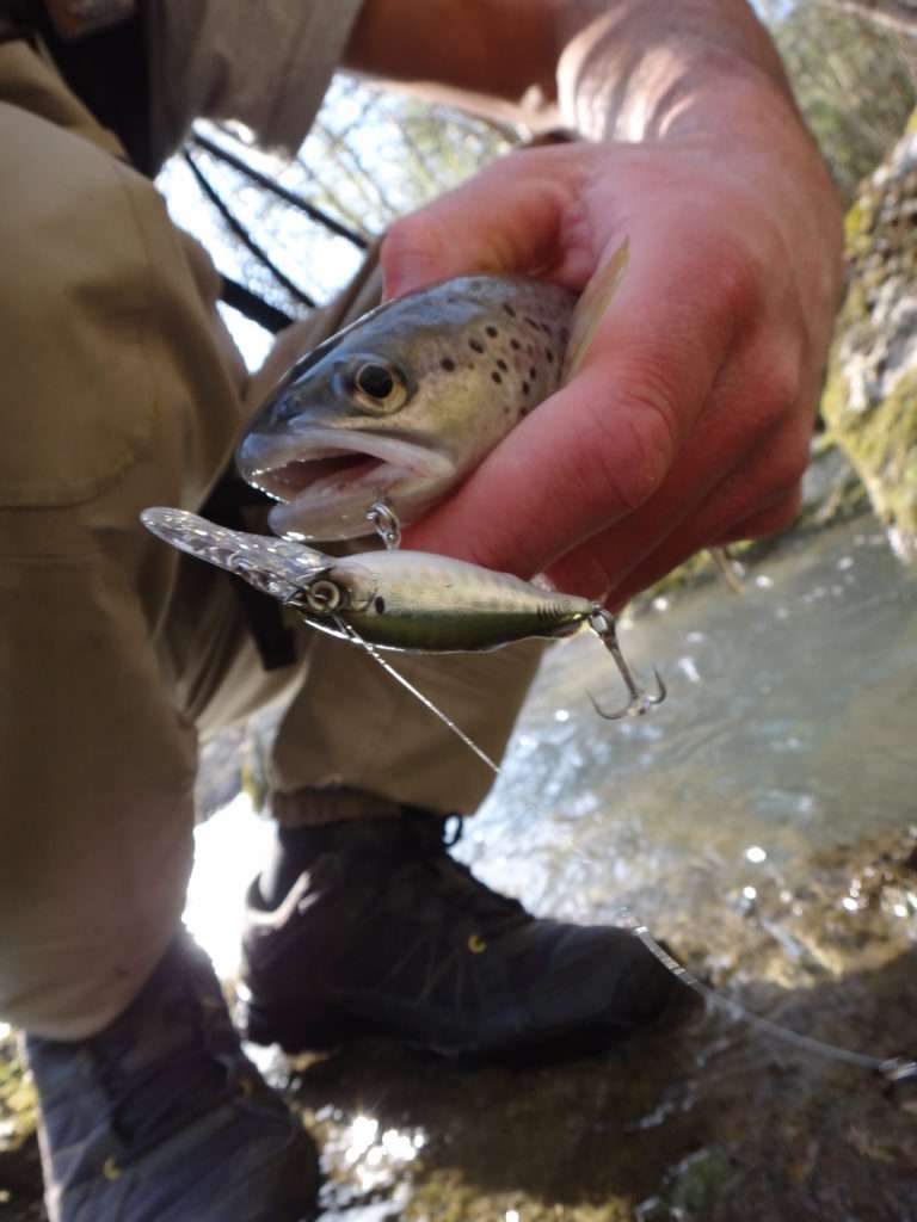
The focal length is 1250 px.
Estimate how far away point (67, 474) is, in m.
0.67
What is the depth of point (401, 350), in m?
0.57
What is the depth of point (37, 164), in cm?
70.2
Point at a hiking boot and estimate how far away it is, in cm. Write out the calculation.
Pixel: (431, 956)
Opposite edges: (248, 923), (674, 993)
Apparent span = √((674 − 248)² + (993 − 923)²) = 432 px
Actual span ≈ 27.0 cm
Depth = focal length × actual span / apparent span = 1250 × 27.0 / 432 = 78.1 cm
